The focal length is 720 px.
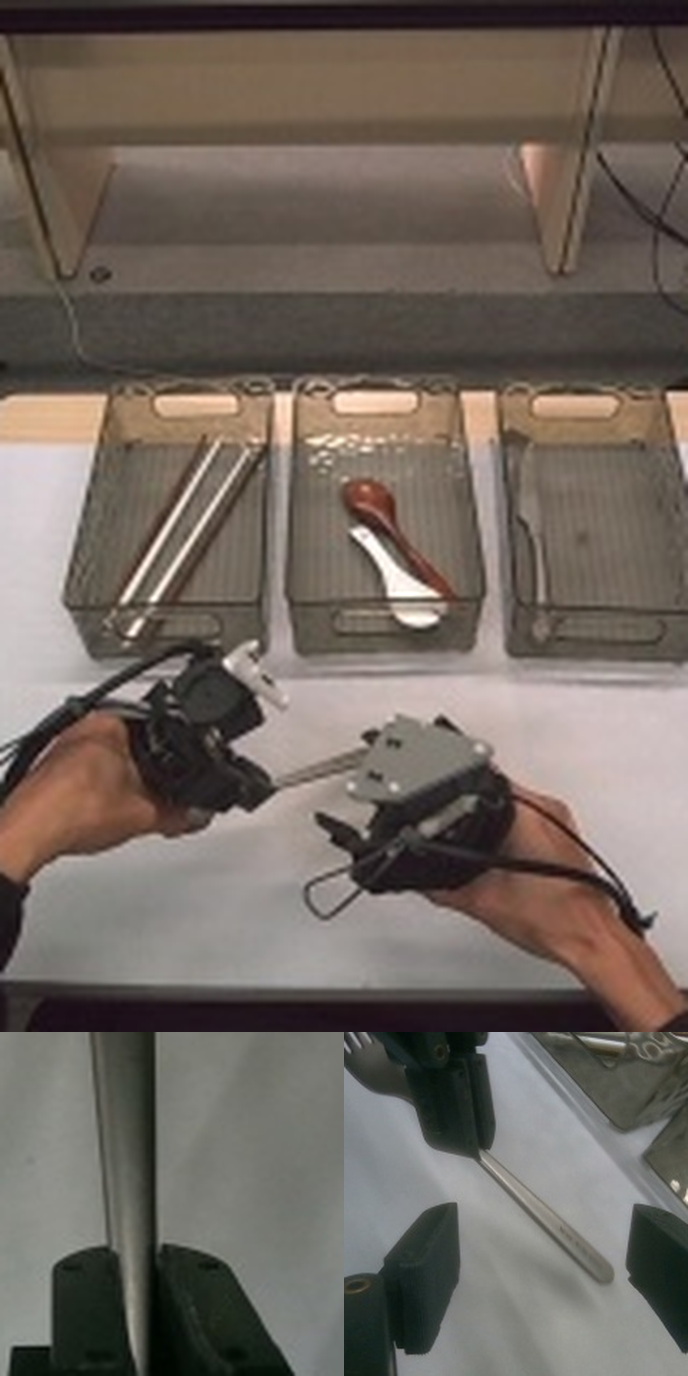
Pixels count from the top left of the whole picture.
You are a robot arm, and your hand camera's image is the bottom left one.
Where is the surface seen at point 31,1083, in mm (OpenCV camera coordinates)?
(-31, -26, 156)

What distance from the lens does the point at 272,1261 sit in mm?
162

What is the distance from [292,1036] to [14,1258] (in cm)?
8.1

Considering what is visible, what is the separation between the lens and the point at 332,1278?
6.47 inches

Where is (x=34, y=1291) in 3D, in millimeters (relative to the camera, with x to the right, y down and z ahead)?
(-29, 19, 149)

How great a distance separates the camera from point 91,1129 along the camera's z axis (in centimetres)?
15.7

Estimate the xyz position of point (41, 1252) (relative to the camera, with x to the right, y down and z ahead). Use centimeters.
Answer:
(-2.8, 1.0, 15.1)

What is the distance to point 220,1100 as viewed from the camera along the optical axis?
0.17m

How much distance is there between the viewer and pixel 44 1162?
154 mm

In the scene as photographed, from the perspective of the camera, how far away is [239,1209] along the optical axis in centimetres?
16.2

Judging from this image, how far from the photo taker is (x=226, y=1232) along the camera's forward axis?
0.526 ft

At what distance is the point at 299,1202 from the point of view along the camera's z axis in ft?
0.54

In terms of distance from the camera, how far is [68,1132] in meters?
0.16
